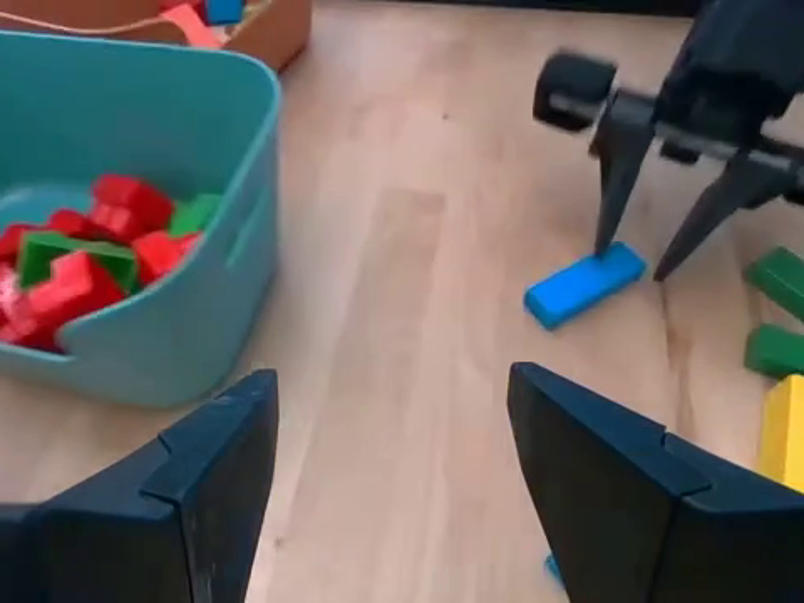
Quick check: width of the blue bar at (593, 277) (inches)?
1.0 in

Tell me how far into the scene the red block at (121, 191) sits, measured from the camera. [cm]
34.6 cm

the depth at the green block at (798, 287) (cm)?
31.0 cm

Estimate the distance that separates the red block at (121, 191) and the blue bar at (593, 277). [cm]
29.8 cm

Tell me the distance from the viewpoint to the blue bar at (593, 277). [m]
0.324 m

